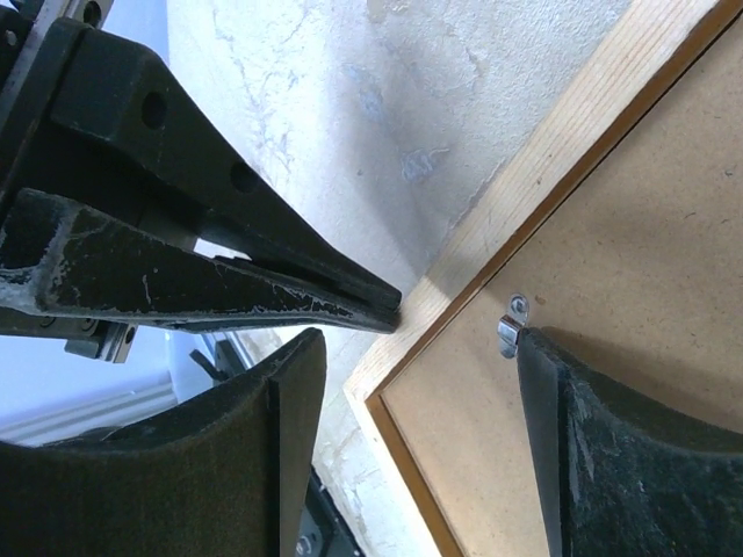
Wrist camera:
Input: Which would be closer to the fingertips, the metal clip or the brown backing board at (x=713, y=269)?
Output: the metal clip
